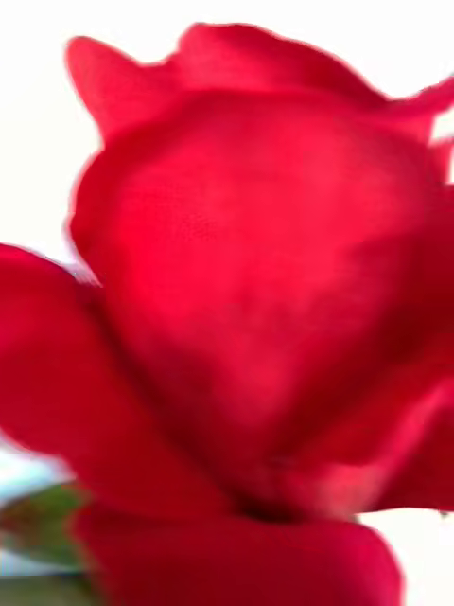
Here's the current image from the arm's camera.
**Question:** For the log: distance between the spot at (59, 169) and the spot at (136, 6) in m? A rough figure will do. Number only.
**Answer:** 0.04

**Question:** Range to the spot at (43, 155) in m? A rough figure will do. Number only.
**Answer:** 0.09

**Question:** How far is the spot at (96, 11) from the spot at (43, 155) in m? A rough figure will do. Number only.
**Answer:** 0.04

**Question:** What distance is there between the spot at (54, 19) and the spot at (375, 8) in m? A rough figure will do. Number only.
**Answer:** 0.08

